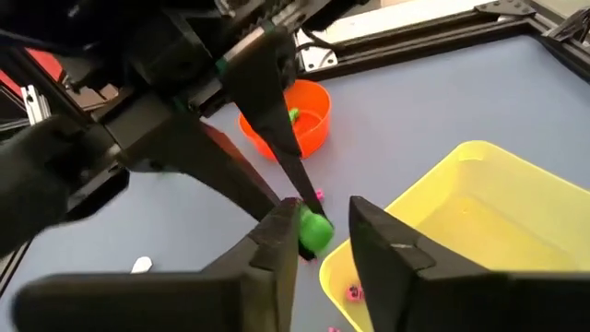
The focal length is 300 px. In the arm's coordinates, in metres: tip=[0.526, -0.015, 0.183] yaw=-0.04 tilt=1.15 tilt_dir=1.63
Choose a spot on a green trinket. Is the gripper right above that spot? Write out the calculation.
Green trinket: pixel (313, 233)
Going straight down, the gripper lands at: (327, 235)
Error right in the image ≈ -0.005 m
Error up in the image ≈ 0.002 m
Image right, in the arm's axes = (cos(yaw), sin(yaw)) = (cos(-0.04), sin(-0.04)) = (0.999, -0.040)
Image up, in the arm's axes = (-sin(yaw), cos(yaw)) = (0.040, 0.999)
Move = error right × image right + error up × image up = -0.005 × (0.999, -0.040) + 0.002 × (0.040, 0.999) = (-0.005, 0.002) m
Goal = tip + move = (0.526, -0.015) + (-0.005, 0.002) = (0.521, -0.013) m
Length of the move = √((-0.005)² + 0.002²) = 0.005 m
Lined up (within 0.02 m)? 0.005 < 0.02, so yes
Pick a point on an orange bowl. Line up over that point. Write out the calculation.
Orange bowl: pixel (313, 138)
Going straight down, the gripper lands at: (327, 235)
Error right in the image ≈ -0.017 m
Error up in the image ≈ 0.209 m
Image right, in the arm's axes = (cos(yaw), sin(yaw)) = (cos(-0.04), sin(-0.04)) = (0.999, -0.040)
Image up, in the arm's axes = (-sin(yaw), cos(yaw)) = (0.040, 0.999)
Move = error right × image right + error up × image up = -0.017 × (0.999, -0.040) + 0.209 × (0.040, 0.999) = (-0.009, 0.209) m
Goal = tip + move = (0.526, -0.015) + (-0.009, 0.209) = (0.517, 0.194) m
Length of the move = √((-0.009)² + 0.209²) = 0.209 m
Lined up before moving (within 0.02 m)? 0.209 ≥ 0.02, so no
